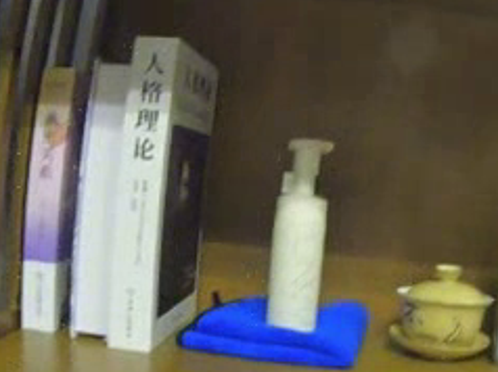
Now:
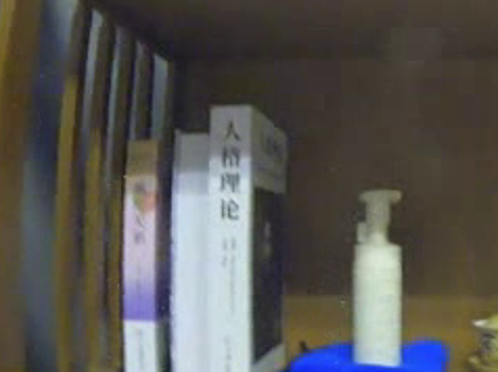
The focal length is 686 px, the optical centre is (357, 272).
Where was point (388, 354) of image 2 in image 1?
[302, 317]
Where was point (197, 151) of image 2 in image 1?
[116, 83]
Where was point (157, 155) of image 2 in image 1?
[75, 84]
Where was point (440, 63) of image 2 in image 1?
[393, 11]
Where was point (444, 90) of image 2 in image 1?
[393, 40]
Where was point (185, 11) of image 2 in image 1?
out of view
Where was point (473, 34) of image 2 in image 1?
out of view
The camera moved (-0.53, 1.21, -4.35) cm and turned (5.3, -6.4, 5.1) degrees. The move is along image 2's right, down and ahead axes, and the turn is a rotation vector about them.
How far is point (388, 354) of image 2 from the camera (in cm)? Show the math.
Match in image 1: (302, 317)
Lens distortion: too large to triangulate
Depth ≈ 60.3 cm
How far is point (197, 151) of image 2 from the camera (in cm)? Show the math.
Match in image 1: (116, 83)
Lens distortion: too large to triangulate
Depth ≈ 54.9 cm
